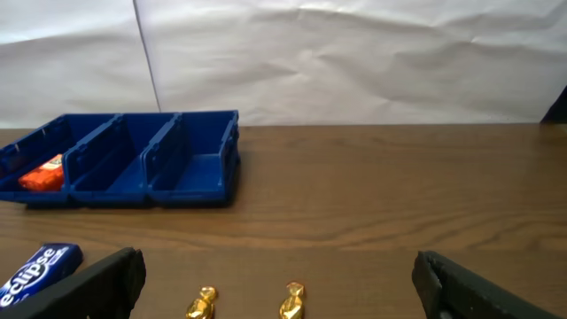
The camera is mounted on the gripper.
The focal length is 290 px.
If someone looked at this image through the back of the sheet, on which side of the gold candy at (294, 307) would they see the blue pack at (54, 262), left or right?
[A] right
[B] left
A
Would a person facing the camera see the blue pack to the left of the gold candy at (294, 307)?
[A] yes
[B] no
B
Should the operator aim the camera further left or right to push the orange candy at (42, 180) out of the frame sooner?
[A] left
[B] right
B
